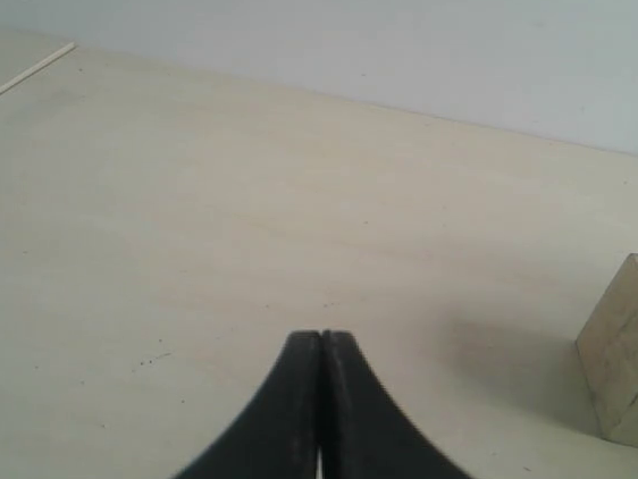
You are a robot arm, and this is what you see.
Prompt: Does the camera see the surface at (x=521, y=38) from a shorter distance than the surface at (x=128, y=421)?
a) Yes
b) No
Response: b)

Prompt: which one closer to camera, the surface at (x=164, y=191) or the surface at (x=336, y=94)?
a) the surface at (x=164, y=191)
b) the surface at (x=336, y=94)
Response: a)

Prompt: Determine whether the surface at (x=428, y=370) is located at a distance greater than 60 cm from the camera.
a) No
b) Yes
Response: a)

